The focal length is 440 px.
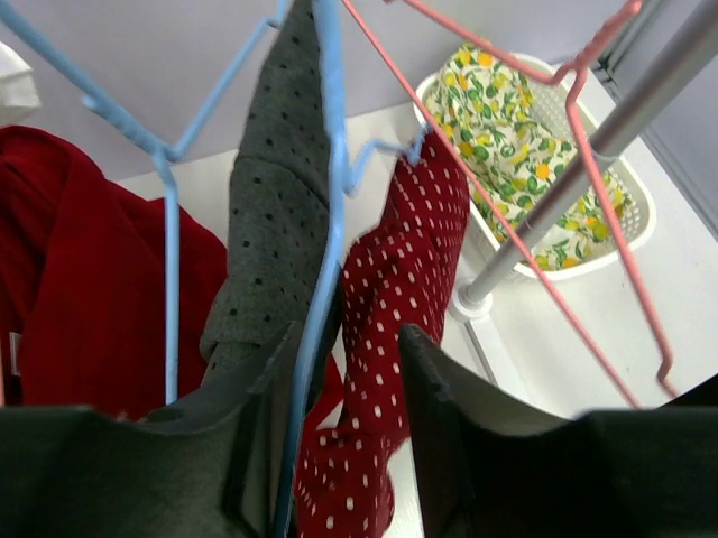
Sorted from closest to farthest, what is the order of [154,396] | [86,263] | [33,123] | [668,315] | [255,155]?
[255,155] → [86,263] → [154,396] → [33,123] → [668,315]

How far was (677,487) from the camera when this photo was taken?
1.20 inches

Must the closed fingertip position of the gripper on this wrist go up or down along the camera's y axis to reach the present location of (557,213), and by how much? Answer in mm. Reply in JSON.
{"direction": "up", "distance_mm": 66}

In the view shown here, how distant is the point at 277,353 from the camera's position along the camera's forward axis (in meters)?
0.108

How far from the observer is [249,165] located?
0.929ft

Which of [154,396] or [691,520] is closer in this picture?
[691,520]

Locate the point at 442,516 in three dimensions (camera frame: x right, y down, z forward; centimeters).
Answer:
(1.5, 4.4, 7.8)

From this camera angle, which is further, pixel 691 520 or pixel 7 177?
pixel 7 177

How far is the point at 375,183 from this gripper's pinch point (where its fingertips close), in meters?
0.544

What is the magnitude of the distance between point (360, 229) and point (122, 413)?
1.298 feet

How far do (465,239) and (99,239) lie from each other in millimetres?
458

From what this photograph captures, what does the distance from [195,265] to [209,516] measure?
1.599ft

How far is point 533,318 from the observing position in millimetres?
595

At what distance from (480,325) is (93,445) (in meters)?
0.566

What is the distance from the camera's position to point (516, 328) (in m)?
0.588

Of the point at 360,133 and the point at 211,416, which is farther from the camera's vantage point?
the point at 360,133

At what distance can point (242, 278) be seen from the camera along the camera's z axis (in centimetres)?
25.8

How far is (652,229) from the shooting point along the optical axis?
55.6cm

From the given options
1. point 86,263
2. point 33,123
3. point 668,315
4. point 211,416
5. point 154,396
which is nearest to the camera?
point 211,416

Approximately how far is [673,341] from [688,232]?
184 mm

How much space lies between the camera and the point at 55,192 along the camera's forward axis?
0.315m

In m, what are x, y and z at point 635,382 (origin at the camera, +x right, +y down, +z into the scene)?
(0.360, 0.144, 0.567)

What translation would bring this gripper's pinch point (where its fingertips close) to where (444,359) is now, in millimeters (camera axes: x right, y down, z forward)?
(22, 2, -43)

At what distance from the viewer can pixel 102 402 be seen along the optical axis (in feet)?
1.037

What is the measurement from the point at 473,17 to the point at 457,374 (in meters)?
0.664

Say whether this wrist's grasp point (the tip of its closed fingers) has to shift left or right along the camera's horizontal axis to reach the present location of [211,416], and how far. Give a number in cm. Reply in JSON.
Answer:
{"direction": "left", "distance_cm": 2.2}

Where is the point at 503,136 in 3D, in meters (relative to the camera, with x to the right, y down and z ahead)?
(0.184, -0.177, 0.563)
